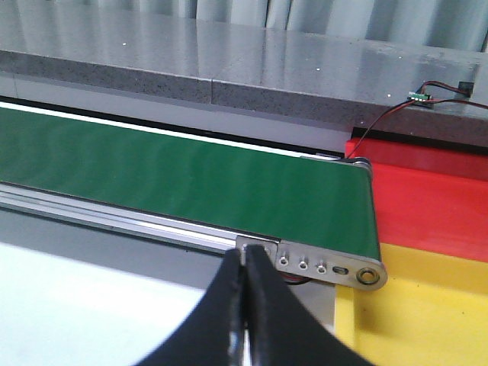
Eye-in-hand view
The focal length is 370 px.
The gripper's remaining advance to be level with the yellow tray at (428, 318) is 0.161m.
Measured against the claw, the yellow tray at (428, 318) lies right.
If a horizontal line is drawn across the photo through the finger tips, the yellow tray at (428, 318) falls below it.
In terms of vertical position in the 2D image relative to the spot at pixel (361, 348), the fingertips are further up.
